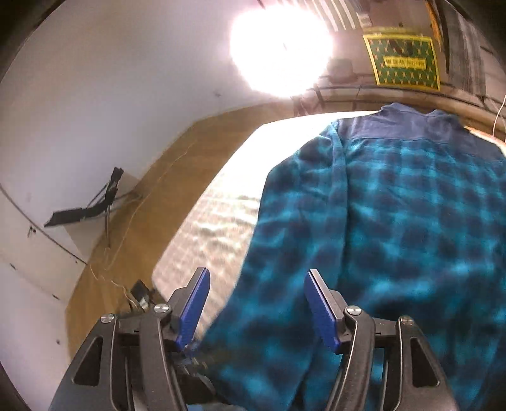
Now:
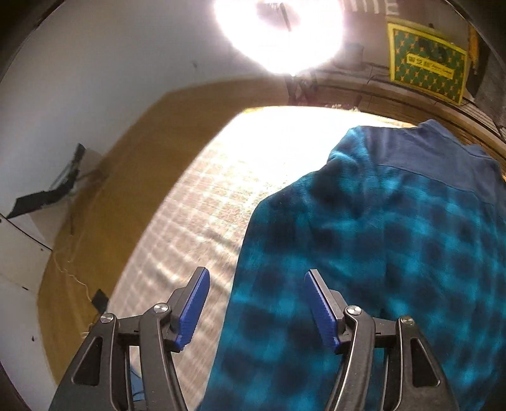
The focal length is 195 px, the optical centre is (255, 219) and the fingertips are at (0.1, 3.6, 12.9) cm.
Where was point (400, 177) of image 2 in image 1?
[362, 142]
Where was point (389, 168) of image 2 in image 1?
[355, 139]
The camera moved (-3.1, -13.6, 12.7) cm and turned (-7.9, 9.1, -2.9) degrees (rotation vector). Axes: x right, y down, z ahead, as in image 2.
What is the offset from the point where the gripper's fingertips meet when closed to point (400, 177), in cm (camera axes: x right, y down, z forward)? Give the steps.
Same point in image 1: (362, 142)
Lens distortion: too large to triangulate
Estimated depth ≈ 21.6 cm
Right of the camera ≈ 20.8 cm
Down from the camera ≈ -6.0 cm
Offset = (right, down, depth) - fingertips = (20.8, -6.0, 21.6) - (0.1, 3.6, 12.9) = (20.7, -9.6, 8.7) cm
Would the fingertips close on that exact spot? no
